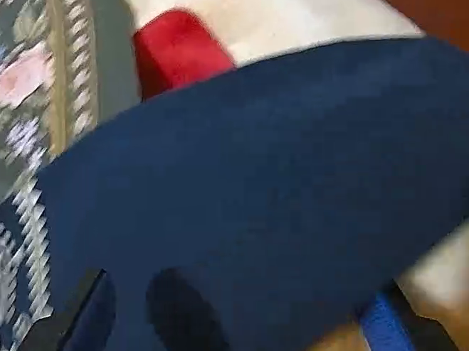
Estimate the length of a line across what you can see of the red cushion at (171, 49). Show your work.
Physical size ≈ 4.3 cm
Edges: (137, 62), (213, 35)
Size in pixels = sqrt((213 - 137)^2 + (62 - 35)^2) = 81 px
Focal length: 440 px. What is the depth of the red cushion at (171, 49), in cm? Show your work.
Depth = focal length * physical size / size in pixels = 440 * 4.3 / 81 = 23.4 cm
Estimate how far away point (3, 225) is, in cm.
19.0
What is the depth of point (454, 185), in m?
0.108
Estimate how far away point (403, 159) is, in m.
0.116
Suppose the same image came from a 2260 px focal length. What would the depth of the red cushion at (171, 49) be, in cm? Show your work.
Depth = focal length * physical size / size in pixels = 2260 * 4.3 / 81 = 120.0 cm
